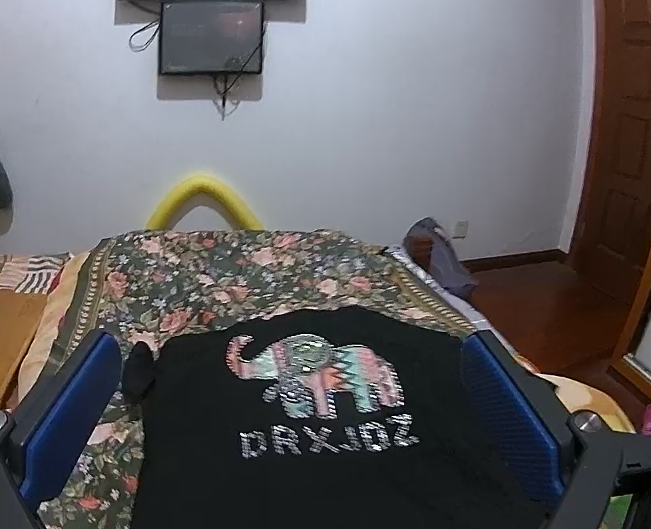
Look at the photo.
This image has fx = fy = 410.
Query: The point at [187, 112] closer than 0.8 metres to the lens?
Result: no
Query: In this picture, how far from the camera is the point at [229, 59]?
Result: 1.34 metres
Query: If you measured from the camera, would the point at [545, 194] or the point at [172, 422] be closer?
Result: the point at [172, 422]
Query: In this picture, how far from the camera is the point at [528, 450]?
Result: 0.08 metres
Query: How far does the point at [551, 210] lie from the point of view of this shot?
Result: 2.24 metres
Query: From where this photo was taken, how far away is the point at [223, 492]?
Result: 0.32 metres
Query: Please determine how far apart the point at [528, 450] and the point at [187, 112] are.
Result: 1.61 metres
Query: Tell me the distance between the point at [545, 194] and the point at [229, 59].
Result: 1.90 metres
